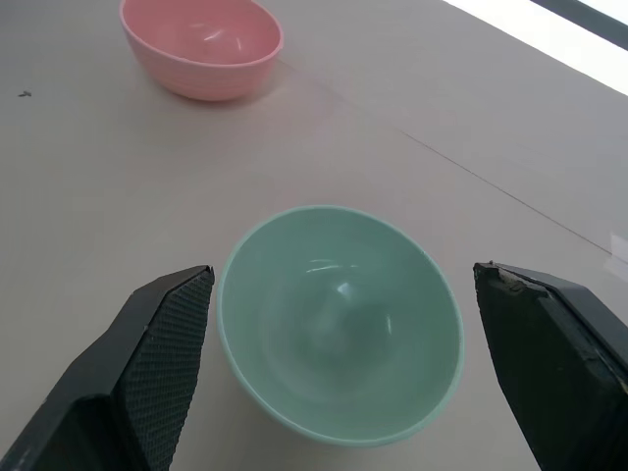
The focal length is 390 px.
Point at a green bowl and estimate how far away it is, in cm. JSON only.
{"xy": [338, 323], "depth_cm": 23.3}
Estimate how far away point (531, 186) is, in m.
0.40
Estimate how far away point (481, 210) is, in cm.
35.6
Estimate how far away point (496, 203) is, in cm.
36.7
